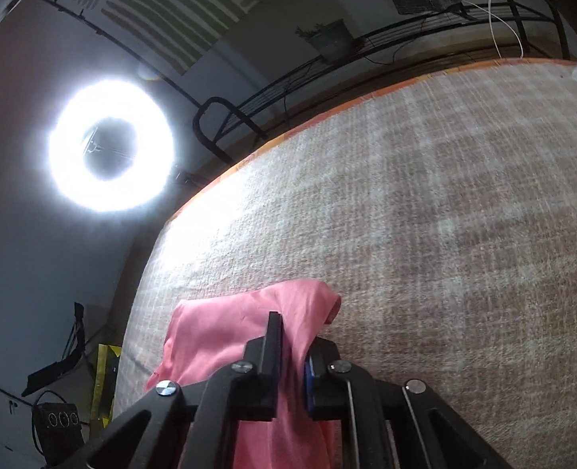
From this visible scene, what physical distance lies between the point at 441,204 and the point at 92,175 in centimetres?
55.4

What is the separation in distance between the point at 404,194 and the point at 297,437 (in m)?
0.173

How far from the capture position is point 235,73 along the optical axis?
111.8cm

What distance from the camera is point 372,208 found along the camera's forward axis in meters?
0.188

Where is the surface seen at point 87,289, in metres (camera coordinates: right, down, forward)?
(-1.969, 0.487, 1.776)

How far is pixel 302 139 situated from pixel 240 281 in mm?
199

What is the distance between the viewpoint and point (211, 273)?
1.024ft

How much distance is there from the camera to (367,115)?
246 millimetres

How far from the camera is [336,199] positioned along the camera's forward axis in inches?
8.66

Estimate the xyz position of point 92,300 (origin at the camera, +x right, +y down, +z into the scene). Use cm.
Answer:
(-195.4, 60.7, 182.6)

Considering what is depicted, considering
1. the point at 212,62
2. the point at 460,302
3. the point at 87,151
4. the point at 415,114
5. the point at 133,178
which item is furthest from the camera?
the point at 212,62

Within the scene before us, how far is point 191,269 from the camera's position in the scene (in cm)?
36.2

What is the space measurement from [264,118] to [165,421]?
1.475 m

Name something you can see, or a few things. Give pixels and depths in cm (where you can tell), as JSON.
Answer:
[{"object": "garment", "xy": [221, 329]}, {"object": "bright ring light", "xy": [111, 145]}, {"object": "cover", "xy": [440, 257], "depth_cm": 13.4}]

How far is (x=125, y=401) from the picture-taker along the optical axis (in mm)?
343

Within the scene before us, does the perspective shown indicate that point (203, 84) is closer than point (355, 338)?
No

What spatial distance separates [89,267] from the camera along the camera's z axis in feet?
5.874

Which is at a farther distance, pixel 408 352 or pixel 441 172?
pixel 441 172
